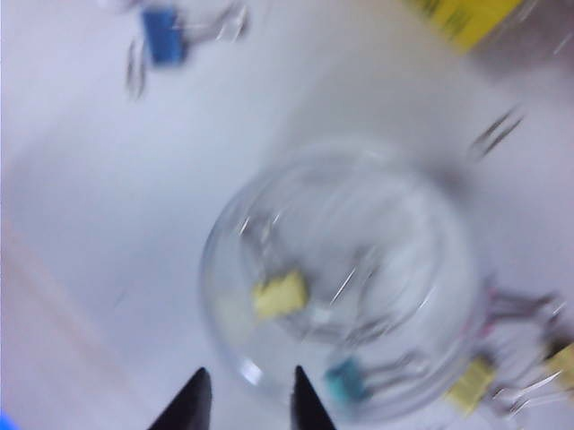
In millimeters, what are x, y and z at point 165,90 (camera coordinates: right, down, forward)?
(-62, -60, 201)

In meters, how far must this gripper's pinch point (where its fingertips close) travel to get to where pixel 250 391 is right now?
0.134

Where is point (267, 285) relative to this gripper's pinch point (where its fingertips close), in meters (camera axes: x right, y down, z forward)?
(-0.003, -0.002, 0.104)

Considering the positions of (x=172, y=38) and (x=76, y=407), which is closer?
(x=172, y=38)

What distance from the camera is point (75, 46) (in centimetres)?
20.3

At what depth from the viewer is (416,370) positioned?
206mm

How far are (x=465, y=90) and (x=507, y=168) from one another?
0.041m

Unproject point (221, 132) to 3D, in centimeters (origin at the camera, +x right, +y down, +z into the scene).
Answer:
(-3.5, -4.0, 20.1)

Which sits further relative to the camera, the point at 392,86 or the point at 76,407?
the point at 76,407

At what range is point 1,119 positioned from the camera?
21.1 centimetres

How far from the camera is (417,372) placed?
0.206 m

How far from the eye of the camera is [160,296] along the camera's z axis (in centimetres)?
21.5

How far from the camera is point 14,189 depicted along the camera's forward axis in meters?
0.215

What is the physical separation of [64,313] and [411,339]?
183 mm

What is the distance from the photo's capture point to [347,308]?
0.206m

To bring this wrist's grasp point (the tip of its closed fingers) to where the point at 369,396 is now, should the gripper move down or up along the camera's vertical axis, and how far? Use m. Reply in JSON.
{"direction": "down", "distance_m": 0.056}

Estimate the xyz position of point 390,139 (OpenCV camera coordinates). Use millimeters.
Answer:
(47, -35, 194)

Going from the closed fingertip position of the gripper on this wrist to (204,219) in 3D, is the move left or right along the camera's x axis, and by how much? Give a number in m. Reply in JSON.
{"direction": "left", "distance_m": 0.035}

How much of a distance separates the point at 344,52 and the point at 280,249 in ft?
0.326

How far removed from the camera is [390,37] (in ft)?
0.619

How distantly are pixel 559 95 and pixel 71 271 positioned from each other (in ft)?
0.836

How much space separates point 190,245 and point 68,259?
0.220 ft

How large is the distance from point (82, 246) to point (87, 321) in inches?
1.60

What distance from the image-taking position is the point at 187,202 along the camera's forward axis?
0.679 feet
